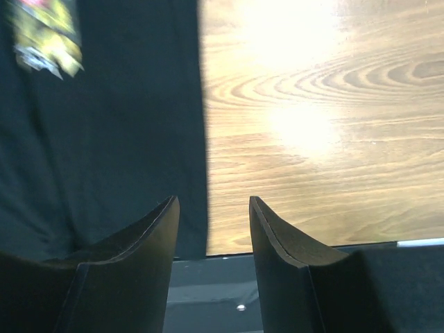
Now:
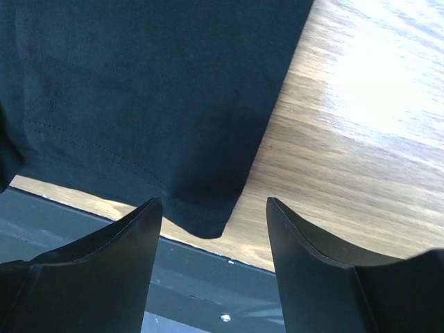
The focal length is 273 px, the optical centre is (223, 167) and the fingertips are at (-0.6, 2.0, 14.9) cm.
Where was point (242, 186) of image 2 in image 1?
[208, 200]
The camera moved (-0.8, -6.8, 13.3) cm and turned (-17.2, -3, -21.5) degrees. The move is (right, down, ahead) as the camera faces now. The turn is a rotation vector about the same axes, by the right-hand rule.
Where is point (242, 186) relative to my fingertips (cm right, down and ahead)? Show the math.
In image 1: (208, 200)
Lens distortion: small
Without the rotation = (208, 200) rotated by (17.2, 3, 21.5) degrees = (226, 114)
Disparity in y = 114 - 186 = -72 px
Pixels from centre = 114 - 167 = -53 px
Depth = (focal length × move down - pixels from centre × move ahead) / disparity = (273 × (-6.8) - (-53) × 13.3) / (-72) = (-1856.4 - (-704.9)) / (-72) = -1151.5 / (-72) = 16.0 cm
Right of the camera = (x - centre x) × depth / focal length = (242 - 223) × 16.0 / 273 = 1.1 cm
Down from the camera = (y - centre y) × depth / focal length = (186 - 167) × 16.0 / 273 = 1.1 cm
Offset = (right, down, depth) - fingertips = (1.1, 1.1, 16.0) - (-0.6, 2.0, 14.9) = (1.7, -0.9, 1.1) cm
If I closed now, would that point be between the fingertips? maybe
